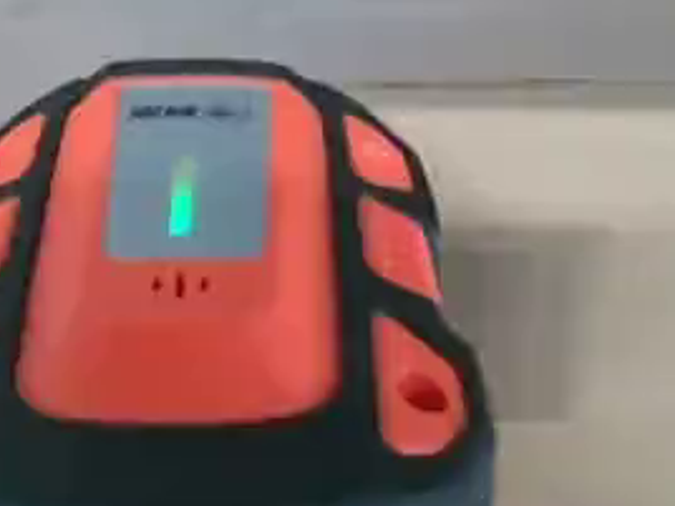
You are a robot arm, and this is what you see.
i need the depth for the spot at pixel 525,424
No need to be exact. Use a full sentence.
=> The camera is separated from the spot at pixel 525,424 by 217 millimetres.
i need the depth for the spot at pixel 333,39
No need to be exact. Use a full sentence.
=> The camera is separated from the spot at pixel 333,39 by 430 millimetres.
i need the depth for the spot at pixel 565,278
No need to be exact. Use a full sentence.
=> The camera is separated from the spot at pixel 565,278 by 212 millimetres.
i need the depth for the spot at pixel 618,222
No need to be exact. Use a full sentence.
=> The camera is separated from the spot at pixel 618,222 by 210 millimetres.
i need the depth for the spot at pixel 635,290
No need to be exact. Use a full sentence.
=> The camera is separated from the spot at pixel 635,290 by 213 millimetres.
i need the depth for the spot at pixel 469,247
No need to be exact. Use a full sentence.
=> The camera is separated from the spot at pixel 469,247 by 210 millimetres.
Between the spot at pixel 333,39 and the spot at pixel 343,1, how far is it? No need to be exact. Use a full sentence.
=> The spot at pixel 343,1 and the spot at pixel 333,39 sit about 16 millimetres from each other.
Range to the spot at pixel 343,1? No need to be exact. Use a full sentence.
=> The spot at pixel 343,1 sits 428 millimetres from the camera.
